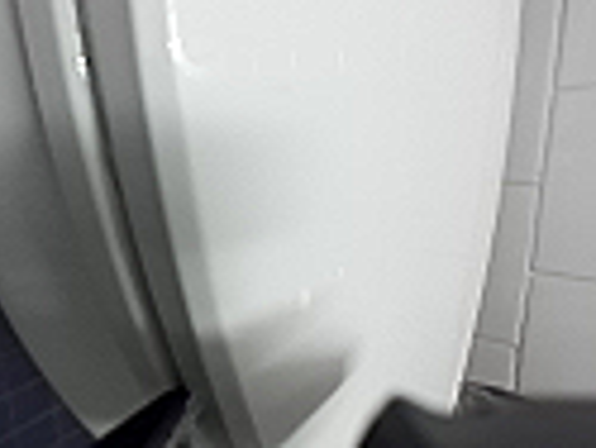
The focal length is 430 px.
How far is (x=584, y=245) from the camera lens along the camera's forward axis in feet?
1.56

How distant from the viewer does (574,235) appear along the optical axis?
1.574ft

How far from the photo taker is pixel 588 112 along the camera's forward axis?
1.521 feet

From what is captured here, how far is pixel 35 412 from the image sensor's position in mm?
520

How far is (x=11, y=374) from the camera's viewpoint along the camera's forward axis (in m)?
0.49

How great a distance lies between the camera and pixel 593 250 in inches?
18.58
